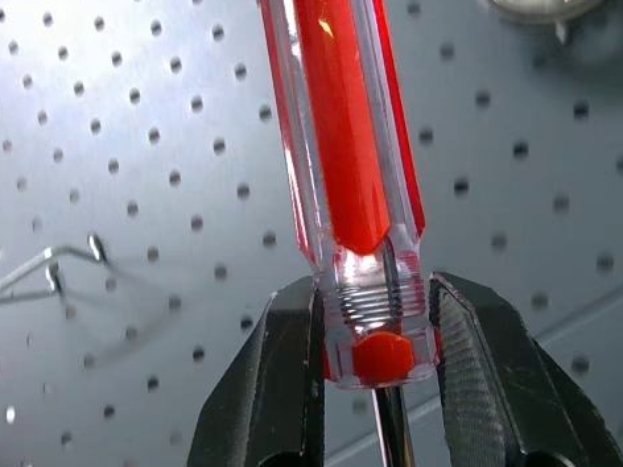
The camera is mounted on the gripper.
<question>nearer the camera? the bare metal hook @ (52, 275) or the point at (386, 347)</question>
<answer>the point at (386, 347)</answer>
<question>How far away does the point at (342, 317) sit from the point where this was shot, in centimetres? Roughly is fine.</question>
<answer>10cm</answer>
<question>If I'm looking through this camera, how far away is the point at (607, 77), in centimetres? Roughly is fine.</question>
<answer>19cm</answer>
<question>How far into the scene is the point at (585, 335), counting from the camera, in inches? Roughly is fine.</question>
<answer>7in</answer>
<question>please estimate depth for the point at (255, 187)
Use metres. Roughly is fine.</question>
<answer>0.24m</answer>
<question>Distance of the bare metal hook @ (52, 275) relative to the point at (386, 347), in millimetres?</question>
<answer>216mm</answer>
